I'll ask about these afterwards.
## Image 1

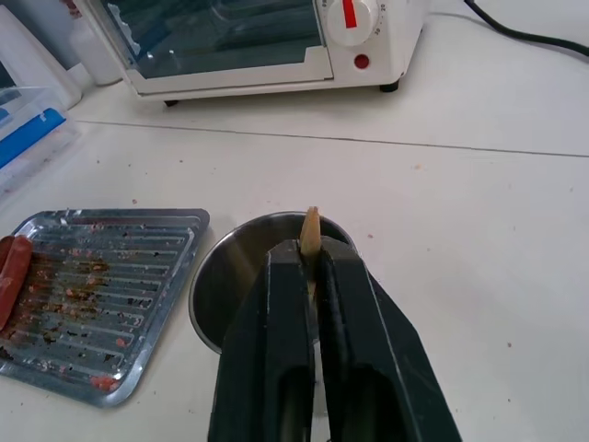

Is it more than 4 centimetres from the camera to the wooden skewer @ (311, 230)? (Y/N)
Y.

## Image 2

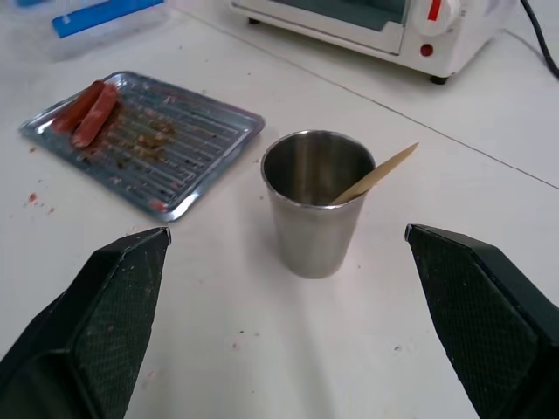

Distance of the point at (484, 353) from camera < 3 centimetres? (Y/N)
N.

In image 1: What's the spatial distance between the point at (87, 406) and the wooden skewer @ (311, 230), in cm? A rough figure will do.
20

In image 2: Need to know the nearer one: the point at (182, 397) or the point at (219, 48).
point at (182, 397)

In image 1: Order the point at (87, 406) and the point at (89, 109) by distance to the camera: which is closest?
point at (87, 406)

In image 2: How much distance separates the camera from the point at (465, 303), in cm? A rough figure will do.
7

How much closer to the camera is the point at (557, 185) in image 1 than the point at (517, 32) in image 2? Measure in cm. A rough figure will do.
23

